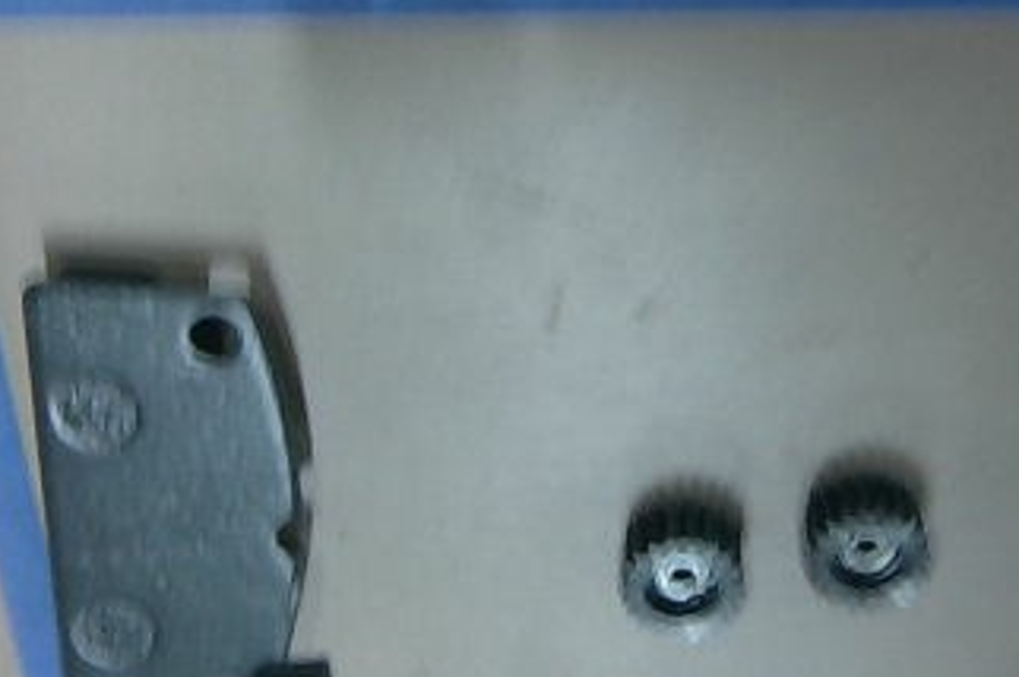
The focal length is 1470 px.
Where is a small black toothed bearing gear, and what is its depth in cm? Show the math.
Pixel: (865, 529)
Endpoints: (867, 472), (867, 602)
Size in the image = 602 − 472 = 130 px
Physical size ≈ 2.2 cm
Depth = focal length × physical size ÷ size in the image = 1470 × 2.2 ÷ 130 = 24.9 cm
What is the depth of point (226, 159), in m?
0.22
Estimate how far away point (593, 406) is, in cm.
24.2
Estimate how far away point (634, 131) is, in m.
0.22
